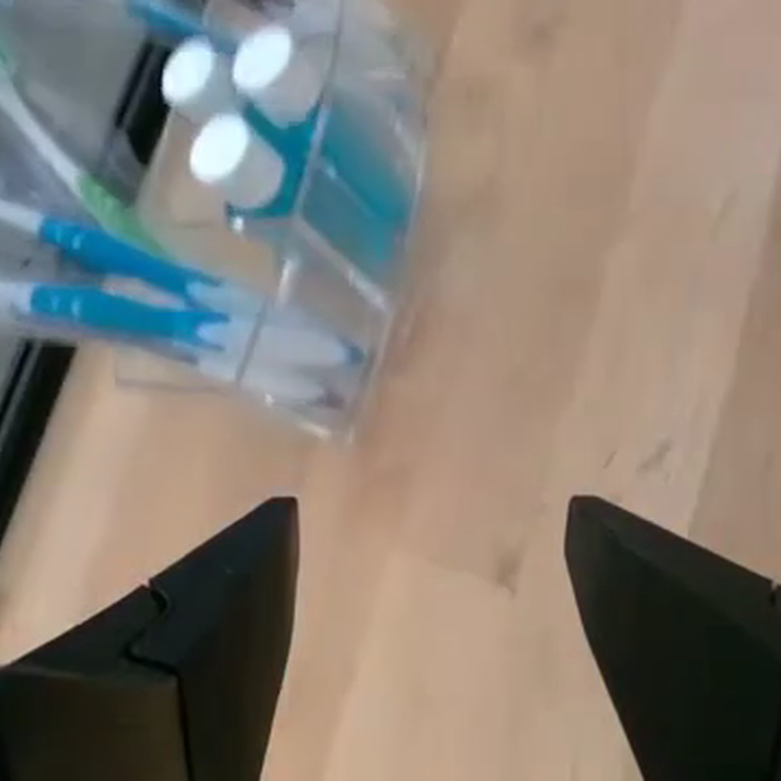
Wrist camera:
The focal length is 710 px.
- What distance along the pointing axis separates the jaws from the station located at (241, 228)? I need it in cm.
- For the fingertips to be even with the station located at (241, 228), the arm must advance 14.8 cm.
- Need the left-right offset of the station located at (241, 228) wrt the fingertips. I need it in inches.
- Lining my fingers up with the station located at (241, 228) takes a sideways move of 2.1 in to the left.
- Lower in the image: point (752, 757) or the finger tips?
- Point (752, 757) is lower in the image.
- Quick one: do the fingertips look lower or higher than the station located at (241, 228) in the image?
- The fingertips are lower in the image.
